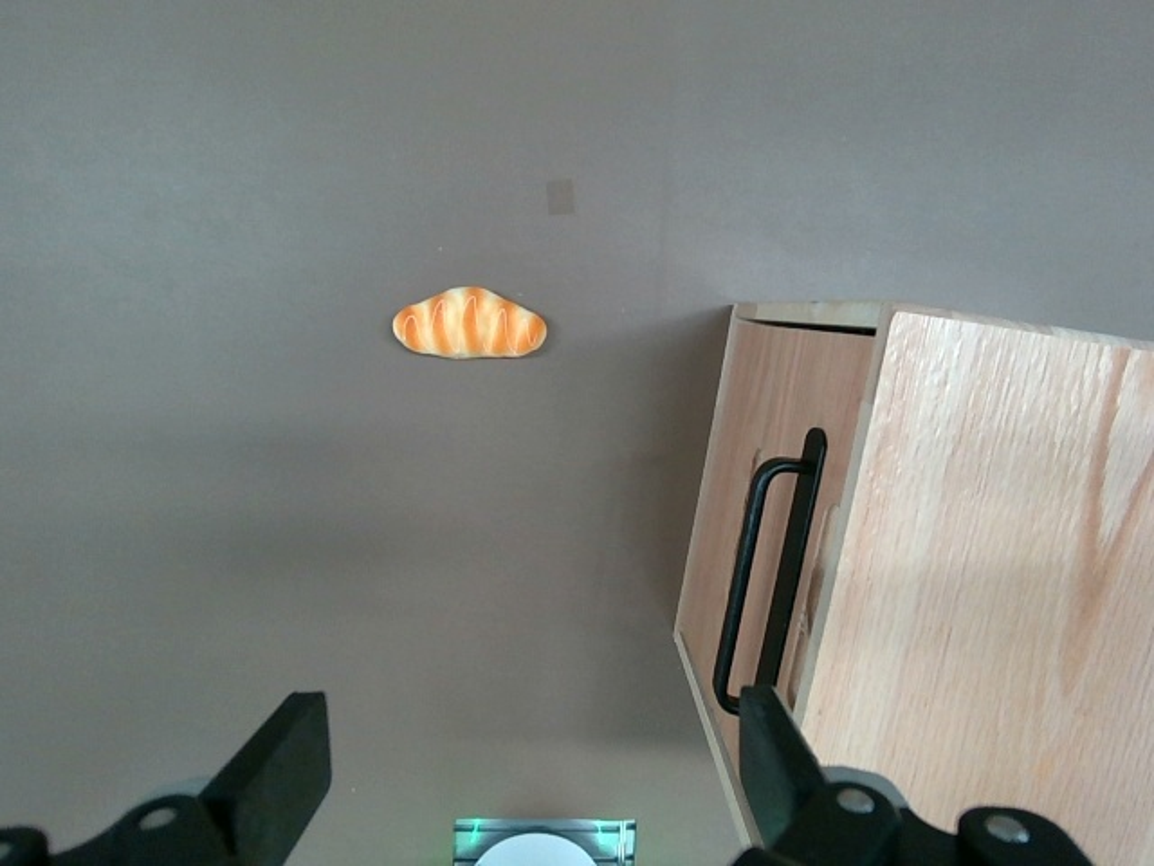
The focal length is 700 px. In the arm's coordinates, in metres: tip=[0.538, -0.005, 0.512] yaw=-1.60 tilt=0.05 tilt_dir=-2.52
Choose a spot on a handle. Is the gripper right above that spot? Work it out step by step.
Handle: at (806, 469)
Spot straight below the gripper: (551, 389)
Gap right in the image ≈ 0.152 m
Gap up in the image ≈ -0.017 m
Image right, in the arm's axes = (cos(yaw), sin(yaw)) = (cos(-1.60), sin(-1.60)) = (-0.029, -1.000)
Image up, in the arm's axes = (-sin(yaw), cos(yaw)) = (1.000, -0.029)
Move = gap right * image right + gap up * image up = 0.152 * (-0.029, -1.000) + (-0.017) * (1.000, -0.029) = (-0.021, -0.152) m
New position = tip + move = (0.538, -0.005) + (-0.021, -0.152) = (0.517, -0.157) m
Length of the move = sqrt((-0.021)^2 + (-0.152)^2) = 0.153 m
Lined up (within 0.02 m)? 0.153 >= 0.02, so no
